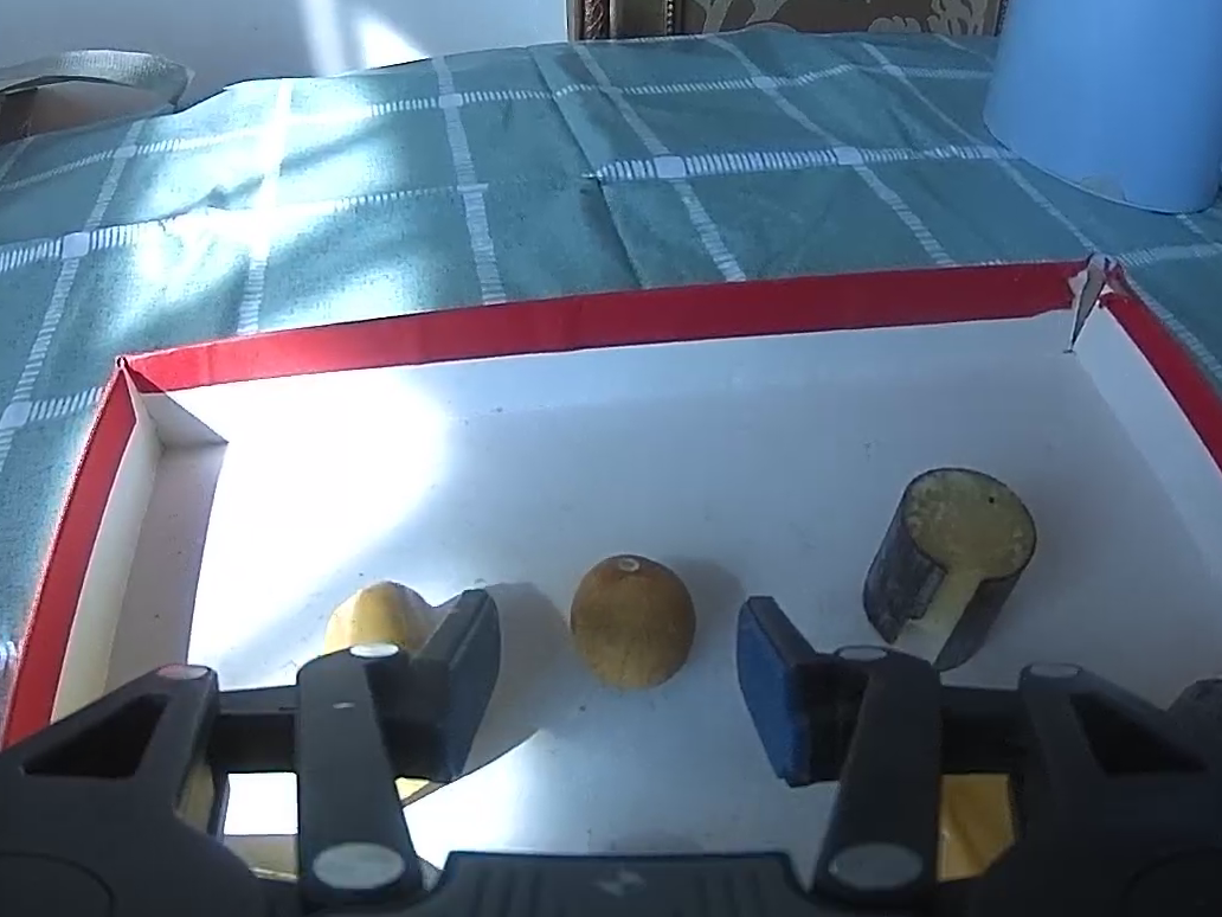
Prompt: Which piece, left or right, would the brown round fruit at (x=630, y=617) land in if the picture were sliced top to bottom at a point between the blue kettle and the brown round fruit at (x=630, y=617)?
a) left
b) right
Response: a

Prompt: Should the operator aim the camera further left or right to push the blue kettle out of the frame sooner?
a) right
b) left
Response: b

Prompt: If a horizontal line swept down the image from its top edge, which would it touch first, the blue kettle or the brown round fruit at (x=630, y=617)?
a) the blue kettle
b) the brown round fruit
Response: a

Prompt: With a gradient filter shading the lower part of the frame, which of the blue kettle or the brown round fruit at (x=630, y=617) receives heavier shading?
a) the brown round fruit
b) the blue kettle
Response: a

